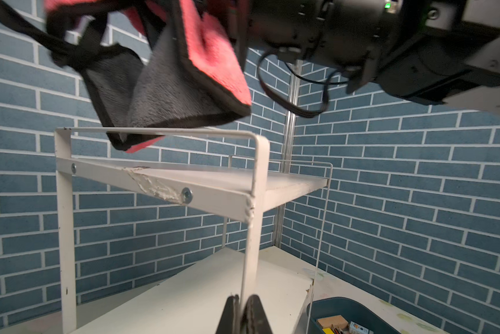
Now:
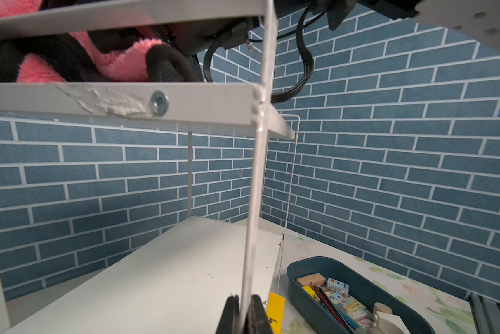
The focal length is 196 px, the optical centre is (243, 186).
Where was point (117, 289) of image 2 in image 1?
[156, 317]
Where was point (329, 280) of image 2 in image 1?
[352, 324]
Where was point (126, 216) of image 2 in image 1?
[154, 241]
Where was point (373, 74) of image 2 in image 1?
[394, 116]
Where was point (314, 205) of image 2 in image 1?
[335, 240]
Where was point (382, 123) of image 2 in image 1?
[405, 163]
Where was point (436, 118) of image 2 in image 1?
[463, 161]
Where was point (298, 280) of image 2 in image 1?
[319, 321]
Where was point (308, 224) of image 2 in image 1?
[329, 260]
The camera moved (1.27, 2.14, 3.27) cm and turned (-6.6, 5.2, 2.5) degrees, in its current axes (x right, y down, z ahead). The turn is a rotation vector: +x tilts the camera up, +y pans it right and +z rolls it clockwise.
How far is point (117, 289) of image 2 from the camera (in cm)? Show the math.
Match in image 1: (156, 317)
Lens distortion: small, but non-square pixels can throw off triangulation
Depth by eye ≈ 20.0 cm
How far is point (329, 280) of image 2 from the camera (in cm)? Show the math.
Match in image 1: (352, 324)
Lens distortion: small, but non-square pixels can throw off triangulation
Depth by eye ≈ 47.0 cm
